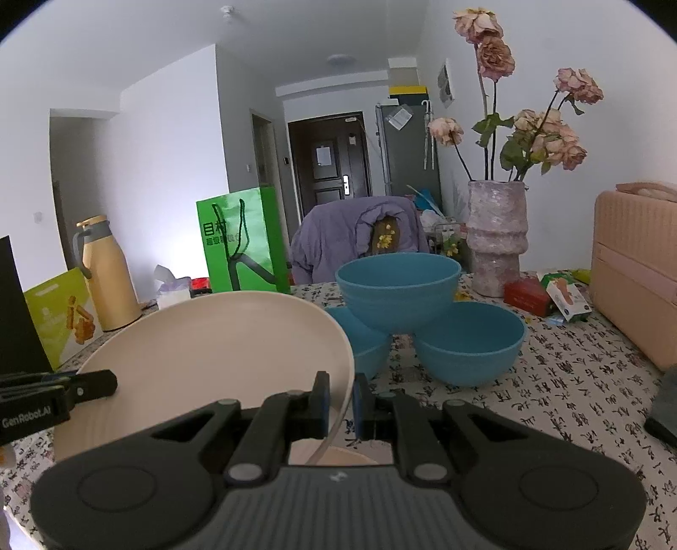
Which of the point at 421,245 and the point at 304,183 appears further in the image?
the point at 304,183

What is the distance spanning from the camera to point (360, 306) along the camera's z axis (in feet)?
1.177

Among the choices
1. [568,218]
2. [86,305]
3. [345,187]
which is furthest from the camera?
[345,187]

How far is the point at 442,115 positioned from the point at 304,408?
3.033 m

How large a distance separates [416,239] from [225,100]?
9.213 ft

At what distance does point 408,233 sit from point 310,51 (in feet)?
11.134

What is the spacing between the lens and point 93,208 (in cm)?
313.0

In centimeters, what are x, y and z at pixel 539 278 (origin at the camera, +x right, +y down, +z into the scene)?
(40.6, -5.5, 54.5)

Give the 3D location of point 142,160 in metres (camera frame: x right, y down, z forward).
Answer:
(-2.274, -1.671, 2.838)

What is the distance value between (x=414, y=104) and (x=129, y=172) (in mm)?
3378

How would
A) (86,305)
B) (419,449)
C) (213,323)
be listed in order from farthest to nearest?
(86,305), (213,323), (419,449)

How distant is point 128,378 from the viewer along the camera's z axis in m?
0.191

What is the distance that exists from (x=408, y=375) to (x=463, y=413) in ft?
1.199

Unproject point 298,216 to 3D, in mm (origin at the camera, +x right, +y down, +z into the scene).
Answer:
(-691, -1517, 5199)

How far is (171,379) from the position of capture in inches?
7.98

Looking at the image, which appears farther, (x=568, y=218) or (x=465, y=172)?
(x=465, y=172)

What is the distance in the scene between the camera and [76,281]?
2.073 feet

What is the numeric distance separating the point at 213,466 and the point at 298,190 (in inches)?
218.07

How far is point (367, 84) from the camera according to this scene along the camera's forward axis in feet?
13.701

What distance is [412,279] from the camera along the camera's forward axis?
1.490ft

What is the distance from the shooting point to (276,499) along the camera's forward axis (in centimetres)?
5.0

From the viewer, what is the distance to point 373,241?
136.2 cm

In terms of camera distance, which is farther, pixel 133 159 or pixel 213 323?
pixel 133 159
